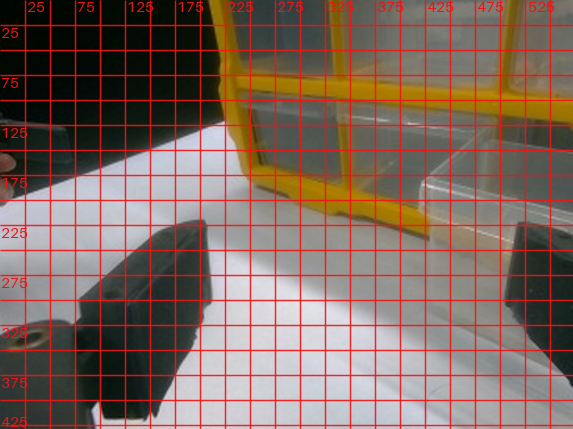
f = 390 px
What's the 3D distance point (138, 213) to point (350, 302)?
As the crow flies, point (138, 213) to point (350, 302) is 25.6cm.
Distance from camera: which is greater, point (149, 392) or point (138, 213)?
For point (149, 392) versus point (138, 213), the deeper object is point (138, 213).
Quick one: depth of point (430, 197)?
Seen from the camera, point (430, 197) lies at a depth of 16.8cm.
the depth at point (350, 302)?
The estimated depth of point (350, 302) from the camera is 25.7cm.
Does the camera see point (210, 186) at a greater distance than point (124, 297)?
Yes
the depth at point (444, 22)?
The photo places point (444, 22) at a depth of 23.1cm.
